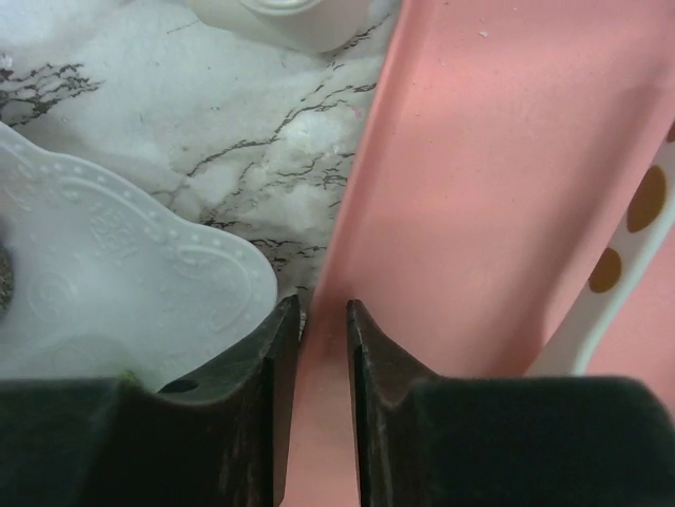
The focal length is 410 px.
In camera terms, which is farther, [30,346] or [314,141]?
[30,346]

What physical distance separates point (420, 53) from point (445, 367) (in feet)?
0.356

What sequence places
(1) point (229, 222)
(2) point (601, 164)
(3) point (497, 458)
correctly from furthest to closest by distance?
(1) point (229, 222)
(2) point (601, 164)
(3) point (497, 458)

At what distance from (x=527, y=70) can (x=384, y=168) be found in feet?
0.174

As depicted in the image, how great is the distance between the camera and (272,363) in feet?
0.300

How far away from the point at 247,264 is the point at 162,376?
0.065 m

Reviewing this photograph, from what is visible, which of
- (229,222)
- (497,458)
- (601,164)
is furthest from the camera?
(229,222)

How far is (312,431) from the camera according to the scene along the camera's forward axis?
16.8cm

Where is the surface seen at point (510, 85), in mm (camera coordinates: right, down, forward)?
(53, -54, 129)

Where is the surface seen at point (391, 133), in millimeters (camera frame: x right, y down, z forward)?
(17, -41, 137)

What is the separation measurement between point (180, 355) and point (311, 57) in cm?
12.3

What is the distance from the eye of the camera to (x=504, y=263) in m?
0.141

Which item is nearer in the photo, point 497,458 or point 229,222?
point 497,458

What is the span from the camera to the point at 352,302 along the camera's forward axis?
0.140m

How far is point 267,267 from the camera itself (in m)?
0.146

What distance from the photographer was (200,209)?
0.509 feet

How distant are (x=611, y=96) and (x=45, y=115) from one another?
0.650 ft

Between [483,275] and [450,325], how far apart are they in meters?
0.022

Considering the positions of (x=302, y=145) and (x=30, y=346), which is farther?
(x=30, y=346)

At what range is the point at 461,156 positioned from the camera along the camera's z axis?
13.6 cm

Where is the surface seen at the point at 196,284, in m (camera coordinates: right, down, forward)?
(-0.054, 0.010, 0.154)

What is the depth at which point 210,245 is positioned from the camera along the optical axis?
145mm

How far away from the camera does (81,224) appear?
0.152 metres
